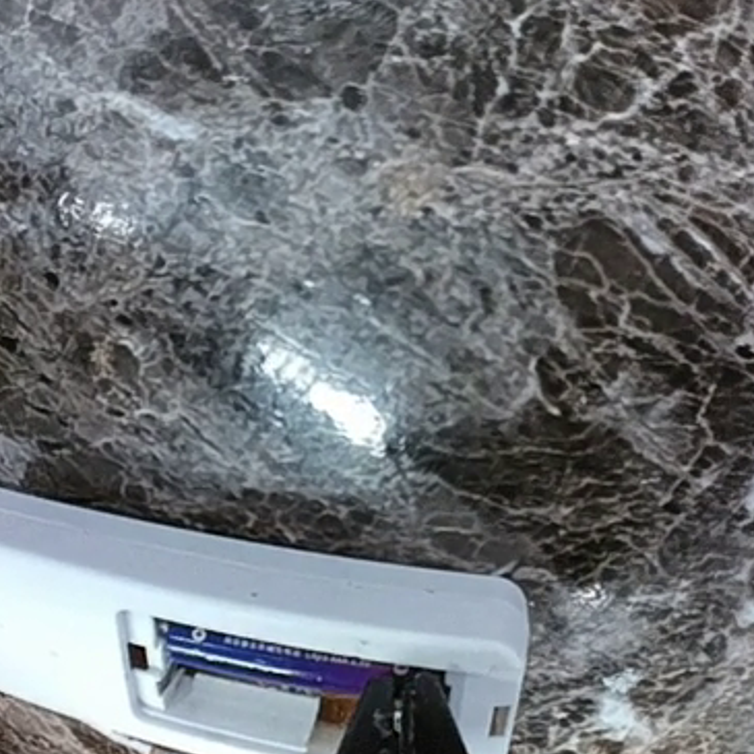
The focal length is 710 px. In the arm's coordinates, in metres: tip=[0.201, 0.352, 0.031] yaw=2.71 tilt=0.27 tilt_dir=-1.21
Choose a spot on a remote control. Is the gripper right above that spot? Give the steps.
Remote control: pixel (25, 581)
Going straight down, the gripper lands at: (423, 627)
Error right in the picture ≈ -0.061 m
Error up in the picture ≈ 0.013 m
Picture right, in the arm's axes = (cos(yaw), sin(yaw)) = (cos(2.71), sin(2.71)) = (-0.908, 0.418)
Picture up, in the arm's axes = (-sin(yaw), cos(yaw)) = (-0.418, -0.908)
Move = error right × picture right + error up × picture up = -0.061 × (-0.908, 0.418) + 0.013 × (-0.418, -0.908) = (0.050, -0.037) m
New position = tip + move = (0.201, 0.352) + (0.050, -0.037) = (0.251, 0.315) m
Length of the move = √(0.050² + (-0.037)²) = 0.062 m
Lined up (within 0.02 m)? 0.062 ≥ 0.02, so no
